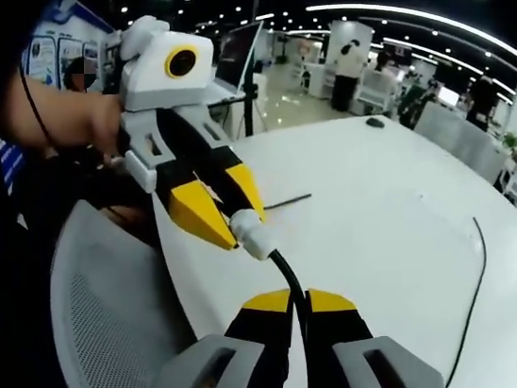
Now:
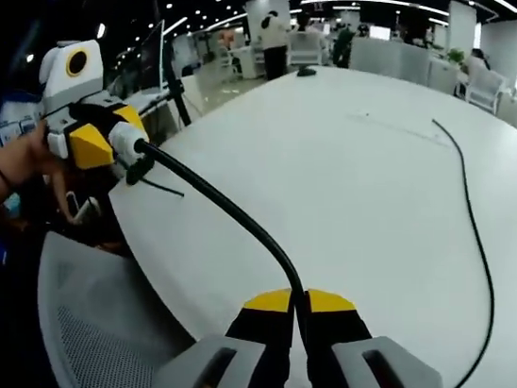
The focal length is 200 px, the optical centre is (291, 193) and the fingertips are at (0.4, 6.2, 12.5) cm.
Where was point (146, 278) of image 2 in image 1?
[170, 278]
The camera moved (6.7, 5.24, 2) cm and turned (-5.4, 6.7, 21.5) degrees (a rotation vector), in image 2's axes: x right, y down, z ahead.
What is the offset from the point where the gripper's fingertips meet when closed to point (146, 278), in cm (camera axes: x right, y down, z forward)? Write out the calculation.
In image 1: (170, 278)
Lens distortion: too large to triangulate
Depth by eye ~ 22.6 cm
Right of the camera ~ -22.2 cm
Down from the camera ~ 13.2 cm
Offset = (right, down, depth) - fingertips = (-22.2, 13.2, 22.6) - (0.4, 6.2, 12.5) = (-22.6, 7.0, 10.1) cm
If I closed now, would that point be between the fingertips? no
